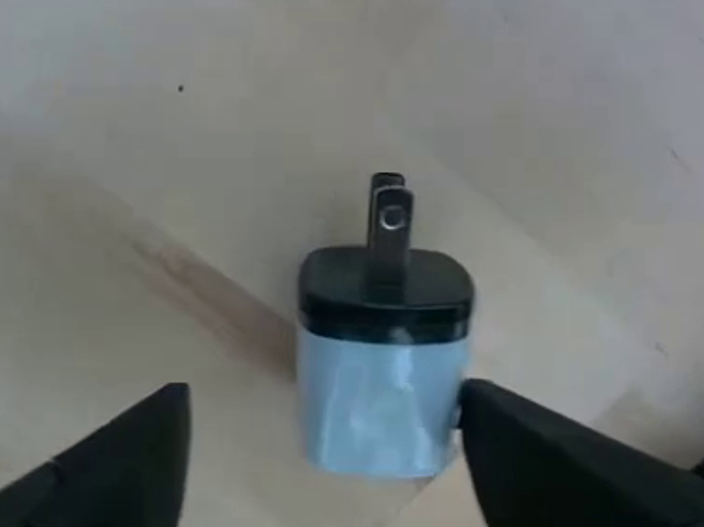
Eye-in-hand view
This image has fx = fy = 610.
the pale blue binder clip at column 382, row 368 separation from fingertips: 13 mm
